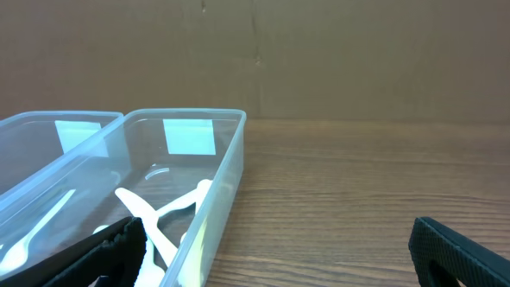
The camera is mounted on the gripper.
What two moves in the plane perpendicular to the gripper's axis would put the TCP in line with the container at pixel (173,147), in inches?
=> left by 6.6 / down by 5.8
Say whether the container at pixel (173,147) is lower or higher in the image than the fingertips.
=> higher
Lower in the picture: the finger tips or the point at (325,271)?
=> the point at (325,271)
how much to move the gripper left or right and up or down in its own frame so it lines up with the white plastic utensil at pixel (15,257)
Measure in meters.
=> left by 0.284 / down by 0.183
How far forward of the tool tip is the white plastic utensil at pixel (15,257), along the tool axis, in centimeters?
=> 14.6
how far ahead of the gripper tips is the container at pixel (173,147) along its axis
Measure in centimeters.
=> 33.8
